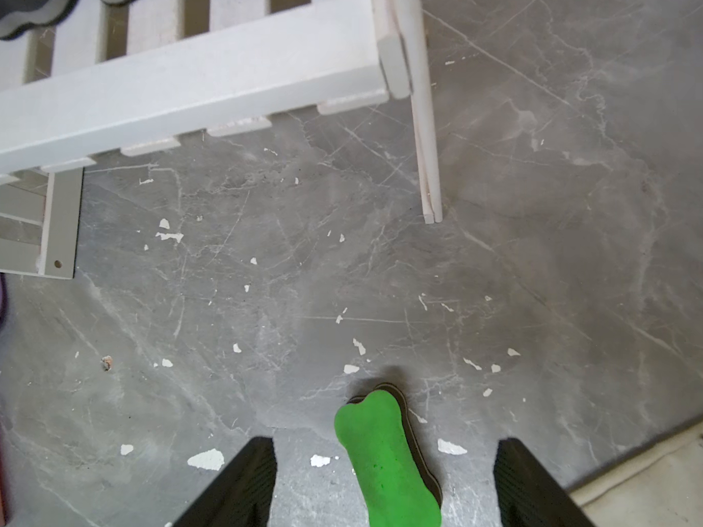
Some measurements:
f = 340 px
i need the depth for the spot at (317, 279)
Tell me briefly. Around 230 mm.
What is the true 3D distance from the spot at (384, 193) to the spot at (446, 414)? Tell me briefly. Looks like 133 mm.
What's the z-distance of the spot at (568, 362) from the camera? Tell me briefly. Its depth is about 182 mm.
Can you tell how far the spot at (47, 213) is from the camera? Tell me briefly. Somewhere near 275 mm.
How far is the spot at (425, 491) from where the picture was taken? Tell me briefly. Approximately 175 mm.
